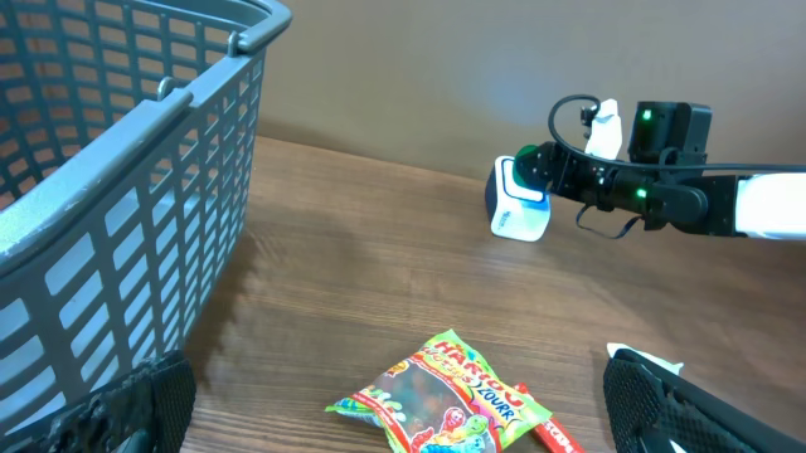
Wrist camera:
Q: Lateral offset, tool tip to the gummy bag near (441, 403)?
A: It's 3.4 cm right.
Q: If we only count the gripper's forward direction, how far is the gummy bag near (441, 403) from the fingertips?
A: It's 18.6 cm.
